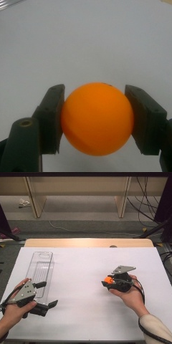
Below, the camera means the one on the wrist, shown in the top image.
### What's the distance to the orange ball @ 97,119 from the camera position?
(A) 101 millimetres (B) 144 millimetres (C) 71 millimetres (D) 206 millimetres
C

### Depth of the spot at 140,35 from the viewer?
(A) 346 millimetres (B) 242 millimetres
B

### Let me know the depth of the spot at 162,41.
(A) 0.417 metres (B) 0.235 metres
B

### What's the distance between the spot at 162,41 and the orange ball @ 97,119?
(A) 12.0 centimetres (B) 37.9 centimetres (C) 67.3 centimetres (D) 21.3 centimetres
D

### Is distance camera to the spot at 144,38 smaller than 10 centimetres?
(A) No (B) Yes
A

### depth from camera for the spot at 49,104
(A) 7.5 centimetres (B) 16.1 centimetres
A

